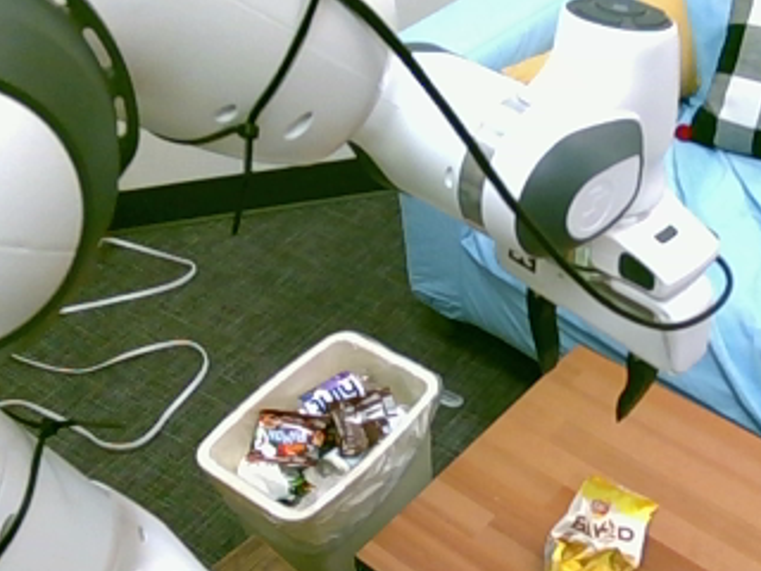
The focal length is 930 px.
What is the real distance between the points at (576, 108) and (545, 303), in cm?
25.9
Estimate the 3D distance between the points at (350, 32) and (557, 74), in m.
0.234
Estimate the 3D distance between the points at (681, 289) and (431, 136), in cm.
21.2
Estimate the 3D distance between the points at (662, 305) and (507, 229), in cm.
15.2
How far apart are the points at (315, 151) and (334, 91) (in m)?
0.033
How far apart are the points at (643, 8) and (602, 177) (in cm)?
11.4
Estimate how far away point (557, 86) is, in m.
0.554
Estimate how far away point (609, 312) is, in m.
0.723
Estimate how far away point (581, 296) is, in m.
0.738
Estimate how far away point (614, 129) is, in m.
0.558
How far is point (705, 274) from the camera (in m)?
0.677
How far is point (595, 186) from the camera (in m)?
0.557
